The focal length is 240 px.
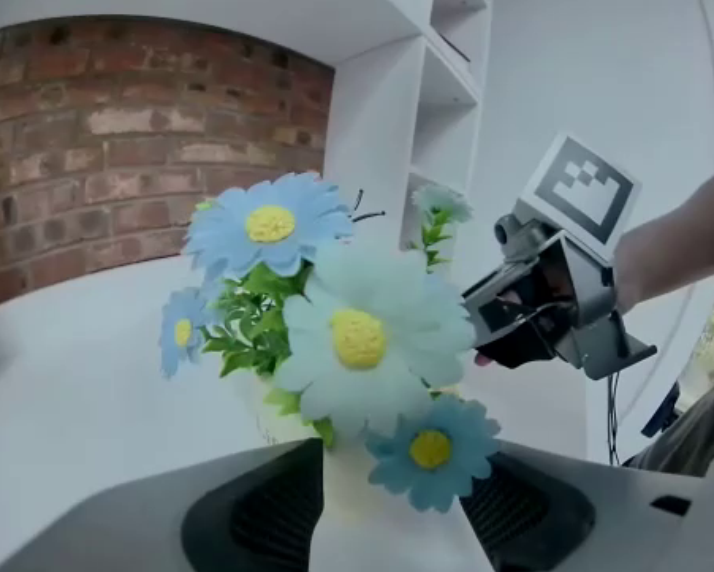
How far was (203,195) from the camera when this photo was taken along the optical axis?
0.459 meters

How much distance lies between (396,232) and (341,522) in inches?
16.51

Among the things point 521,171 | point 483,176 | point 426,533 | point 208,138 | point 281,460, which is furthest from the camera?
point 483,176

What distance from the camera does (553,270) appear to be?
0.117 metres

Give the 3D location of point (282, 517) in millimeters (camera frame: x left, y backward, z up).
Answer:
(27, -54, -71)

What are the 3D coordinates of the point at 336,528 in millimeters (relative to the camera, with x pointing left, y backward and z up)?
(17, -99, -140)

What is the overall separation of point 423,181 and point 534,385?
16.72 inches

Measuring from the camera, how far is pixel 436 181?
47.7cm

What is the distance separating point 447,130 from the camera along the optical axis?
0.588 meters

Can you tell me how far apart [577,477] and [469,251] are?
660 mm

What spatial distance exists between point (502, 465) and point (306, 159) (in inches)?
27.18

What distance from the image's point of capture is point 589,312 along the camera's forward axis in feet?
0.323

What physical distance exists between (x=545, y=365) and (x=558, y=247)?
0.287m

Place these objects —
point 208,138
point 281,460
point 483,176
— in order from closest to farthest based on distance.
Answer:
point 281,460 → point 208,138 → point 483,176

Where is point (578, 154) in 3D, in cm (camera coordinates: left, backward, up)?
(-12.8, -10.2, 8.6)

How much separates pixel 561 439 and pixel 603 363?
4.54 inches

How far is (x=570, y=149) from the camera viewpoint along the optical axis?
0.340ft

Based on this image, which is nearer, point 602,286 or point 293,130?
point 602,286

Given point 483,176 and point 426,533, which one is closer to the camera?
point 426,533

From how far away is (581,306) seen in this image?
9.9 centimetres

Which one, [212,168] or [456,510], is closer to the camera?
[456,510]

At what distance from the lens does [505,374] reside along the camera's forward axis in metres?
0.260

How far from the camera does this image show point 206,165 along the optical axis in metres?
0.446
